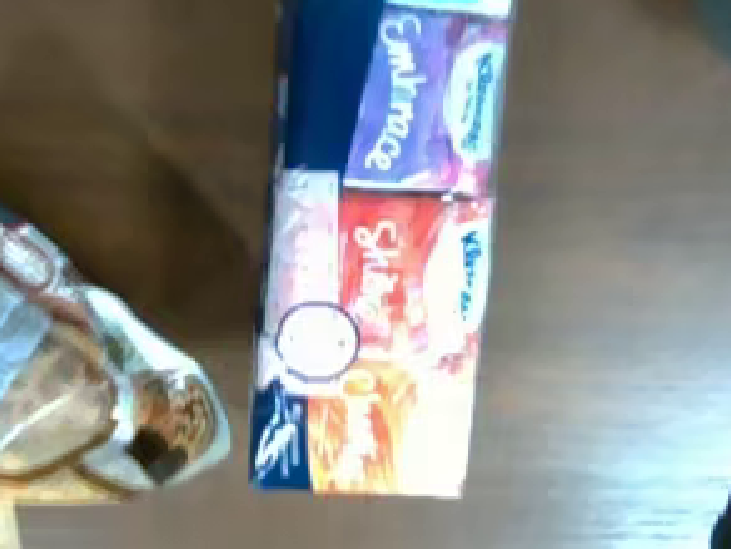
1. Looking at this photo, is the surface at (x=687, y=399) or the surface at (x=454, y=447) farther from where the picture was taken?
The surface at (x=687, y=399).
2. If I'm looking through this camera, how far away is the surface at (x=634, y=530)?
10 cm.
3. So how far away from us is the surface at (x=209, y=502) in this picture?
34 cm.
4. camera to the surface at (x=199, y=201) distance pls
30 cm.
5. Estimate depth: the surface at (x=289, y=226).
25 cm.
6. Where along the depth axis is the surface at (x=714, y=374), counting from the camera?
35 cm.
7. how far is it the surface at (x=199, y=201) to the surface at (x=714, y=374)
22 cm.
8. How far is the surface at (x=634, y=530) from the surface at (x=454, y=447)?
18 cm.
